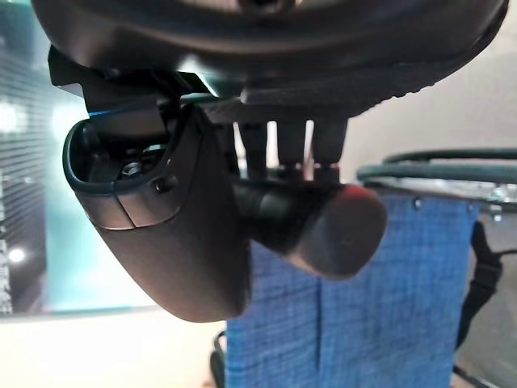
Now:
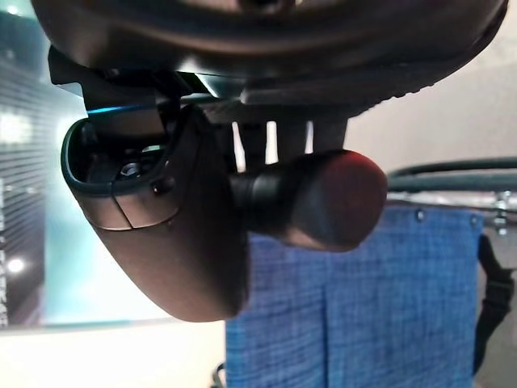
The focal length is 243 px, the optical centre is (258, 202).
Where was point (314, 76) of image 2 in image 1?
on the gripper
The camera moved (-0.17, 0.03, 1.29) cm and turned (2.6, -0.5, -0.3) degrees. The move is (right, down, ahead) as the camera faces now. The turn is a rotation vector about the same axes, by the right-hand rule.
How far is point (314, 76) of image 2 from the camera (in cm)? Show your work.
Same point in image 1: it moves with the camera, so can't triangulate
Estimated depth ≈ 4.9 cm
